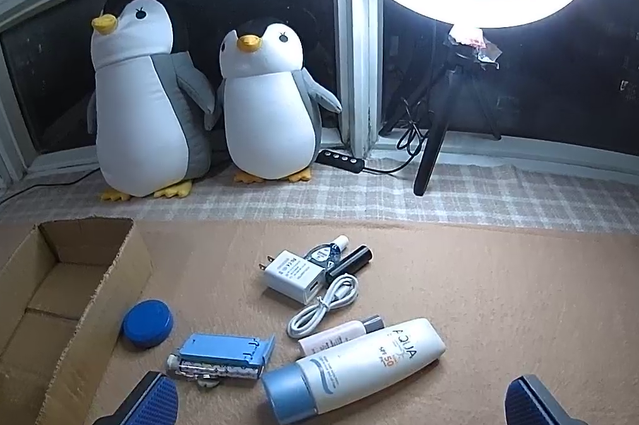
i wonder if the white sunscreen bottle at (339, 376) is wider than 7 cm
No.

What is the direct line distance between the white sunscreen bottle at (339, 376) and the cardboard box at (16, 384), in centimeters? No need to be exact. Just the number.
32

Estimate depth: the cardboard box. Report lengths in centimeters. No need to be exact. Just the number.
28

